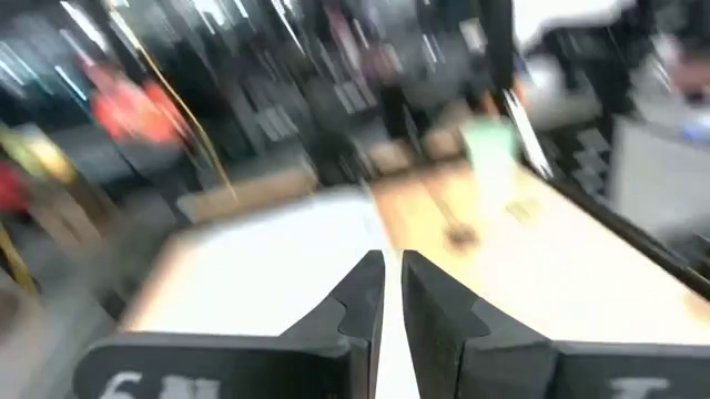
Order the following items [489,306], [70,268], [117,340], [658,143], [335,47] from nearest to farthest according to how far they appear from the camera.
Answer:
1. [117,340]
2. [489,306]
3. [658,143]
4. [335,47]
5. [70,268]

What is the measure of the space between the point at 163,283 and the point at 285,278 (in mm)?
247

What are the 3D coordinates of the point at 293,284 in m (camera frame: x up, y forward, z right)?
(-0.125, 0.550, -0.099)

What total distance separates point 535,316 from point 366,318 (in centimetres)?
40.5

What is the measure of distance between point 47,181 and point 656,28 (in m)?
2.619

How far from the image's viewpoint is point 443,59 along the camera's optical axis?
1.189m

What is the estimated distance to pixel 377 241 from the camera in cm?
57.4

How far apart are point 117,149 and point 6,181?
26.78 inches

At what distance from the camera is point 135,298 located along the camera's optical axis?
0.612 meters

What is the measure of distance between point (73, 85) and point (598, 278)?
7.232 feet

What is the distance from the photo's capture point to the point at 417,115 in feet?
3.957

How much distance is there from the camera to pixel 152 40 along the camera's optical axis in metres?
1.562

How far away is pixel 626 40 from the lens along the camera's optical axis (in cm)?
68.1

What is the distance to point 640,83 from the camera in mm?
716

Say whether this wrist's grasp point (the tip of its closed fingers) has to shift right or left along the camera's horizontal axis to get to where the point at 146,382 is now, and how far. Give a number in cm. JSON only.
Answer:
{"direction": "left", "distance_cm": 3.2}

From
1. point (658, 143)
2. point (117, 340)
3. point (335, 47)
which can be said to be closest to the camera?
point (117, 340)

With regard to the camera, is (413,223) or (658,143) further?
(658,143)

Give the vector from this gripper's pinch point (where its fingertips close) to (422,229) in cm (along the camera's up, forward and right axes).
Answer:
(-2.6, 49.2, 9.7)

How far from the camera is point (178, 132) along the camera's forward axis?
1737mm

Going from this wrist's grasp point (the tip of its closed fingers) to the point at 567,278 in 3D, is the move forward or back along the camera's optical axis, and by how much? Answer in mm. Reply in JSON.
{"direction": "forward", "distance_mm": 328}

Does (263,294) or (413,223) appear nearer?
(263,294)

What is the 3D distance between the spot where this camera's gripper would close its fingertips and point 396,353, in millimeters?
327

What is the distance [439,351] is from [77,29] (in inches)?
85.52

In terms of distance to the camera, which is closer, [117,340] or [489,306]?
[117,340]

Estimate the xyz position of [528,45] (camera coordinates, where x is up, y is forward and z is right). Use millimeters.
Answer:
(375, 851, 407)

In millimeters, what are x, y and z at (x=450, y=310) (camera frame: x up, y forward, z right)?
(-20, 68, 17)

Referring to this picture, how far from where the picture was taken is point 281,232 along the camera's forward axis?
0.699m
